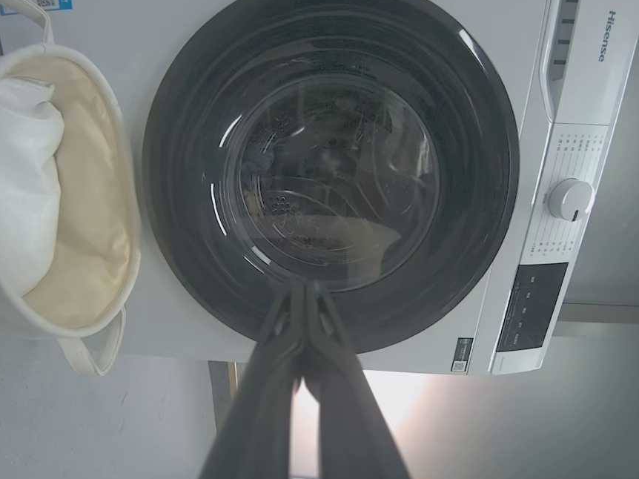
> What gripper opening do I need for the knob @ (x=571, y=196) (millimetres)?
47mm
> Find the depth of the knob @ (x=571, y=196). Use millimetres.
445mm
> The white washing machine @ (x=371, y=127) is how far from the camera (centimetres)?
48.7cm
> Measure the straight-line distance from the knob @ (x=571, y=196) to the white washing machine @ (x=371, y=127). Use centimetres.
26.5cm
